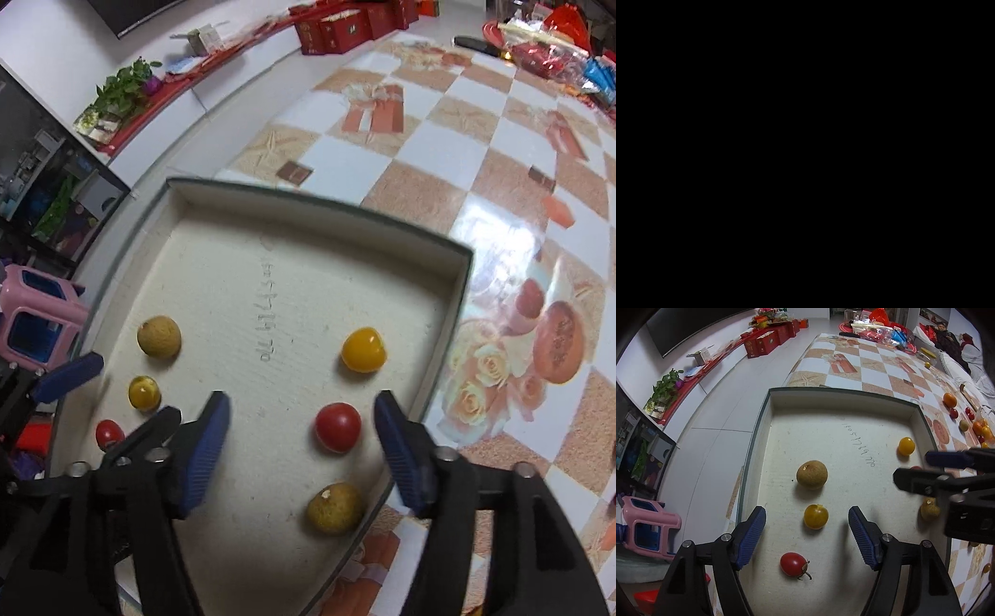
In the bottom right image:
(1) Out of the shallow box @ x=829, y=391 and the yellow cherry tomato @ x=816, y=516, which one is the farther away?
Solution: The shallow box.
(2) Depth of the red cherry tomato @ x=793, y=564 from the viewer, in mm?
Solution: 101 millimetres.
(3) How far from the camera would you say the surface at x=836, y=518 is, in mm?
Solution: 130 millimetres.
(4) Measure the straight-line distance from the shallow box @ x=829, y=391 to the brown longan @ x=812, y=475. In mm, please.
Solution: 108 millimetres.
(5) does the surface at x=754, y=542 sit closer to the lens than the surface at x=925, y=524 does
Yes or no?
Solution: Yes.
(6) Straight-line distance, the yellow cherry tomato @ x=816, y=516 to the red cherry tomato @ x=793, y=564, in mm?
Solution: 45 millimetres.
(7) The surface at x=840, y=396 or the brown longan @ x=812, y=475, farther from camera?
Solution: The surface at x=840, y=396.
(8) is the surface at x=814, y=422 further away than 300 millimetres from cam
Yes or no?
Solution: No.
